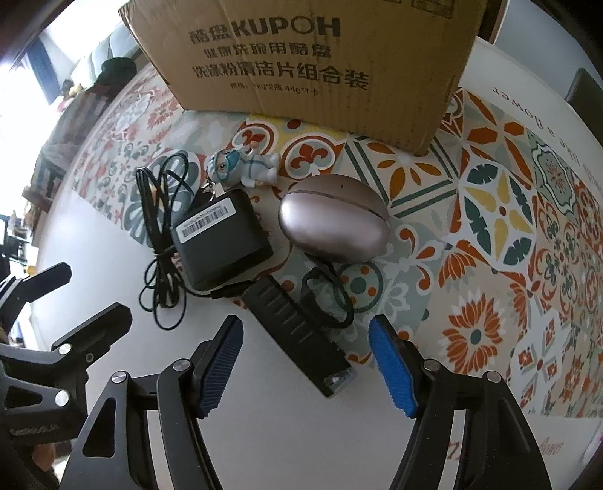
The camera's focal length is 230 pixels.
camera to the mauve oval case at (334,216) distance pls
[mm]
Its depth is about 116 mm.

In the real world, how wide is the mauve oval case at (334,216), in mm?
Best guess: 60 mm.

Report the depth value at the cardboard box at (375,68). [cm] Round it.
The depth is 9 cm.

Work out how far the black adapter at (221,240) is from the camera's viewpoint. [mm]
That's 120 mm.

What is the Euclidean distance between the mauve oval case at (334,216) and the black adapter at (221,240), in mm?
That's roughly 62 mm.

